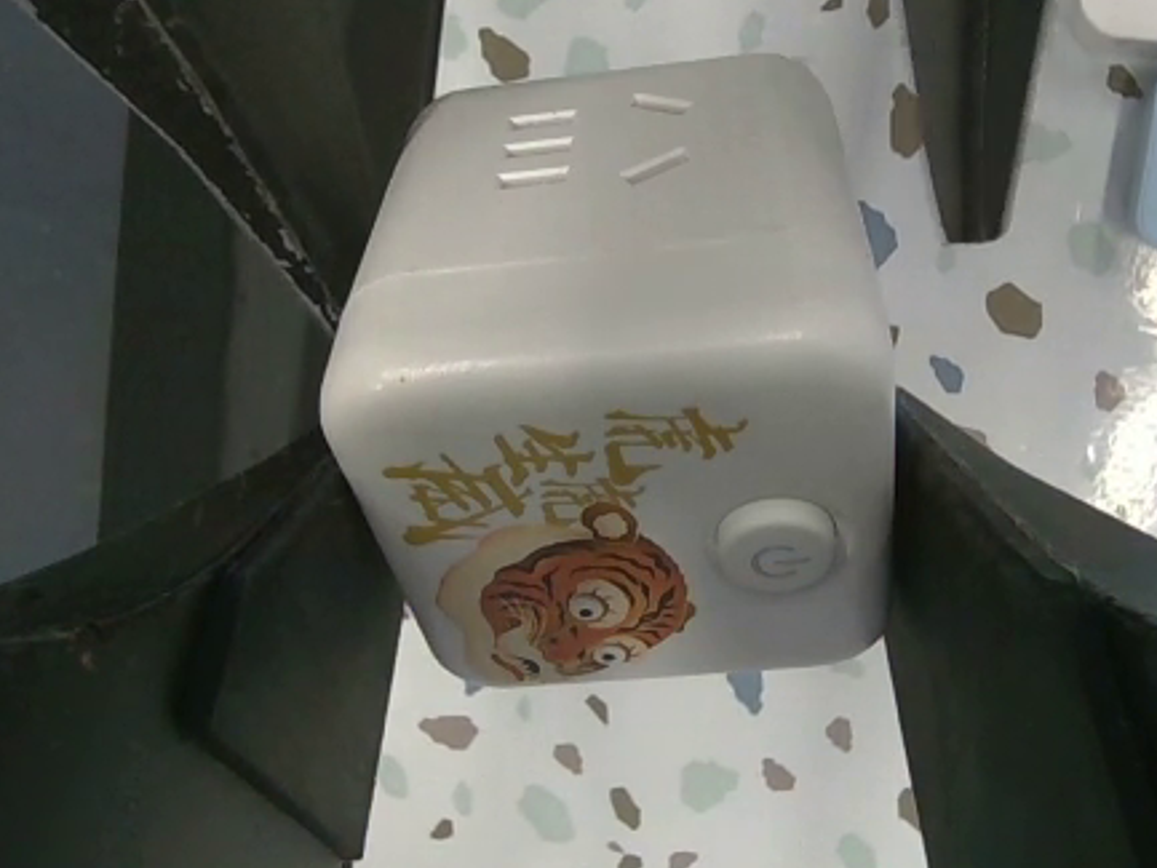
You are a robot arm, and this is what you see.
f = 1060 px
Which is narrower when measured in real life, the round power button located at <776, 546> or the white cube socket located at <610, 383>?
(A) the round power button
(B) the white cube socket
(A)
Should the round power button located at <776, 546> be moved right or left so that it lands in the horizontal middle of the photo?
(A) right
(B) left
(B)
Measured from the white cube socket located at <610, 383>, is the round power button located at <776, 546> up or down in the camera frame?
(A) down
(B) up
(A)
